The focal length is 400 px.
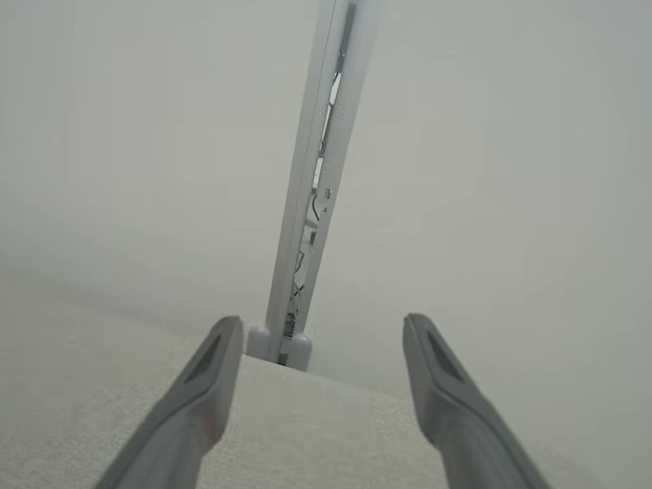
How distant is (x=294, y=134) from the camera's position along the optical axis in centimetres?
59.4

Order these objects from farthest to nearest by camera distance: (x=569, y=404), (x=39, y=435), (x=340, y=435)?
(x=569, y=404)
(x=340, y=435)
(x=39, y=435)

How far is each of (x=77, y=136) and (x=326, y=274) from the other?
0.455m

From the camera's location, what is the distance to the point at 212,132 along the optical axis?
23.72 inches

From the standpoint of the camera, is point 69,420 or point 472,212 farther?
point 472,212

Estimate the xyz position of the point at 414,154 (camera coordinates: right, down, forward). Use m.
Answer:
(0.128, -0.129, 0.586)

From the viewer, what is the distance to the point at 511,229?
595 mm

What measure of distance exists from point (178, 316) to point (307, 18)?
0.529 metres

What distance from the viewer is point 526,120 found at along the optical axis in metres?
0.546

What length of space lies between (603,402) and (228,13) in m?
0.835

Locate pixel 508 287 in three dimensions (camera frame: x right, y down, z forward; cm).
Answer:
(28.3, 6.7, 62.4)

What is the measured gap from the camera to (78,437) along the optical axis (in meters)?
0.256

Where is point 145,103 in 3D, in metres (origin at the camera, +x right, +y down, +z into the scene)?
(-0.269, -0.211, 0.596)

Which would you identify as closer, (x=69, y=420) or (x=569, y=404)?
(x=69, y=420)

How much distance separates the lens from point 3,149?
0.643 m

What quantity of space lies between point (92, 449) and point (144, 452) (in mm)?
247

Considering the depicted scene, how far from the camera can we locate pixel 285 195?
24.70 inches

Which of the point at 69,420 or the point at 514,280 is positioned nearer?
the point at 69,420

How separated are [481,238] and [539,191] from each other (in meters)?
0.100

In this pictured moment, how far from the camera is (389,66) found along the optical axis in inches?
21.82

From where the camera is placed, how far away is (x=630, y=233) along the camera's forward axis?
566 millimetres

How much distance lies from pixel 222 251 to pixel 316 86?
0.989 feet

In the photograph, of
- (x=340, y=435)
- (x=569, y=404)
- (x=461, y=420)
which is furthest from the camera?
(x=569, y=404)
